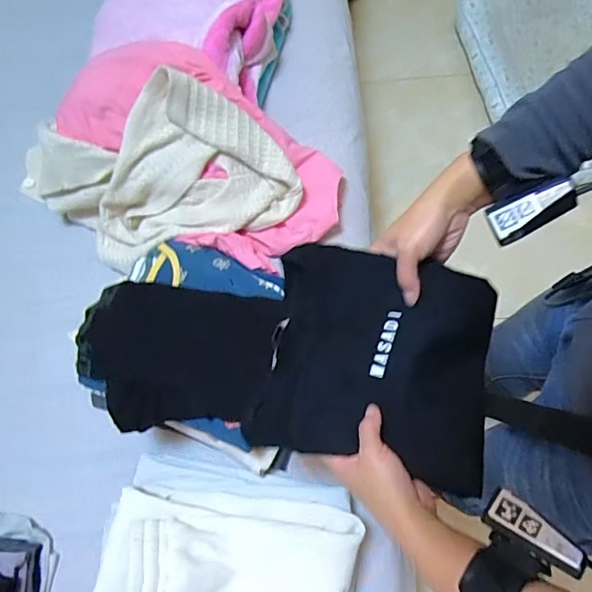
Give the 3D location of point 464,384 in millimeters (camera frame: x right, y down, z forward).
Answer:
(163, 85, 460)

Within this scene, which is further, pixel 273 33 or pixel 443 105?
pixel 443 105

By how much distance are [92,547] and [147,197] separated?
1.893 ft

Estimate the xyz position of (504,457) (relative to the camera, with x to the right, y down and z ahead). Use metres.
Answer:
(0.261, 0.201, 0.591)

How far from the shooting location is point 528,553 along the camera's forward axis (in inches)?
13.43

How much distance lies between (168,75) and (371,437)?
0.630 m

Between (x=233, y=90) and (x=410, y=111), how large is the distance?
890 mm

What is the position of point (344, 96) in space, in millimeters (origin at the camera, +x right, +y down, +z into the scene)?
(105, -432, 1060)

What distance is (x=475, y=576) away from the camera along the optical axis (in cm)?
33.5

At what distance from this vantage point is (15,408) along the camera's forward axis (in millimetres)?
800

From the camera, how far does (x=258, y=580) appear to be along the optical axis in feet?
2.055

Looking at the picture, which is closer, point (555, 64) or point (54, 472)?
point (54, 472)

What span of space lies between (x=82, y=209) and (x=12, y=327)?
0.244 metres

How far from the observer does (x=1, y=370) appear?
82.0cm

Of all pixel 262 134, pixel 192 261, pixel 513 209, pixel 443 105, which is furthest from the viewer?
pixel 443 105

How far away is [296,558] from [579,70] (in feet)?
2.044

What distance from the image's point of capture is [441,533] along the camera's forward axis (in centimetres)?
36.1

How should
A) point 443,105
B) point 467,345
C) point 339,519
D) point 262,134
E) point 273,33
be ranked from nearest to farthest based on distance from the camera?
point 467,345, point 339,519, point 262,134, point 273,33, point 443,105

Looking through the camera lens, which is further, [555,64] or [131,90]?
[555,64]

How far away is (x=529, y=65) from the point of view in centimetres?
158.0

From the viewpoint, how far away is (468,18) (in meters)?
1.509

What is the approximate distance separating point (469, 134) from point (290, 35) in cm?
75.8

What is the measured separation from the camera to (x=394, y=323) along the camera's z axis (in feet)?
1.512
